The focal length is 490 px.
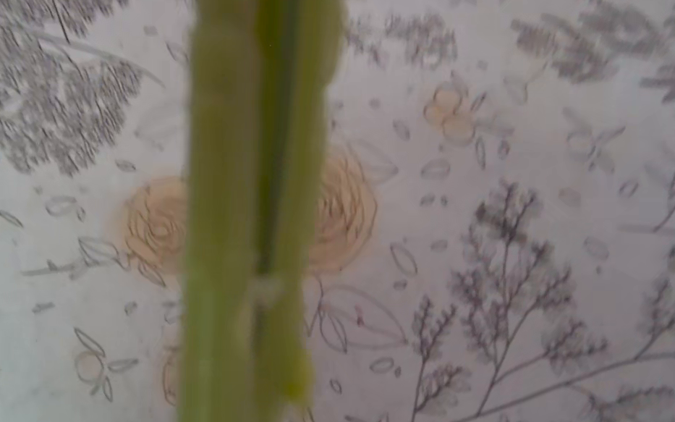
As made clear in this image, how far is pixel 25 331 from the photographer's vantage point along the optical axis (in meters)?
0.120

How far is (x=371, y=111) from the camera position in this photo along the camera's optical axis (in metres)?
0.162

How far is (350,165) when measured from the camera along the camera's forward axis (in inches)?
6.17

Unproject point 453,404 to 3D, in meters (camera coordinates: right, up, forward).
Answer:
(0.030, -0.051, 0.152)

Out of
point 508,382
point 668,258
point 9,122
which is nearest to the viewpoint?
point 9,122

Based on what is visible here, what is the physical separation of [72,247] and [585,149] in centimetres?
15.9

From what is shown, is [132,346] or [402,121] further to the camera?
[402,121]

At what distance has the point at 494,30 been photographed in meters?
0.179

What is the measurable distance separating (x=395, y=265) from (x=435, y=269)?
0.012 m

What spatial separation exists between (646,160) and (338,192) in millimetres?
95

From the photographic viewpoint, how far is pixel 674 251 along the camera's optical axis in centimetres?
18.0

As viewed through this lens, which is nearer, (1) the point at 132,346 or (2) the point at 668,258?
(1) the point at 132,346

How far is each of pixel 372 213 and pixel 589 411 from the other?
0.078 m

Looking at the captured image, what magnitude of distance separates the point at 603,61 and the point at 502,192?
0.054 m

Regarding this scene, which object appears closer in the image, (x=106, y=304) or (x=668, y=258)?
(x=106, y=304)

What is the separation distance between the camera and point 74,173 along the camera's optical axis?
5.18 inches

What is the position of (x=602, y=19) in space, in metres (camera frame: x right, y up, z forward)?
(0.081, 0.058, 0.190)

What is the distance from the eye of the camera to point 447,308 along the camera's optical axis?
157mm

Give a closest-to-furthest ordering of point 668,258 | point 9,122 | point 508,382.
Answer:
point 9,122 → point 508,382 → point 668,258

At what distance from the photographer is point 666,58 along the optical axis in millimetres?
193

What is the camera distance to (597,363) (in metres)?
0.167

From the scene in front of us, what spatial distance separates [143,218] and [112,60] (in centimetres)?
4.9

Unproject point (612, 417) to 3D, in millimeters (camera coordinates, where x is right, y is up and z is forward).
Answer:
(72, -54, 165)
